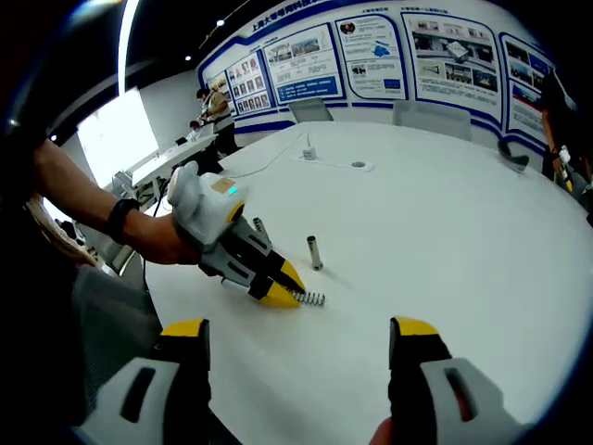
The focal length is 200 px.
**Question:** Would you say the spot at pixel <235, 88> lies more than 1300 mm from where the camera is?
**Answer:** Yes.

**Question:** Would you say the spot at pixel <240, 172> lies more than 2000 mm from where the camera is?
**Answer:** No.

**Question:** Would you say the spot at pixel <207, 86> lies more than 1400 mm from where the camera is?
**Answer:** Yes.

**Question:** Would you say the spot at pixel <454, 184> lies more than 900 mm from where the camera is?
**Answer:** No.

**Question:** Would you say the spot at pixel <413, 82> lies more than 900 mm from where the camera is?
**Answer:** Yes.

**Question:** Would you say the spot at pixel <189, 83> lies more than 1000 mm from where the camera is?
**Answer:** Yes.

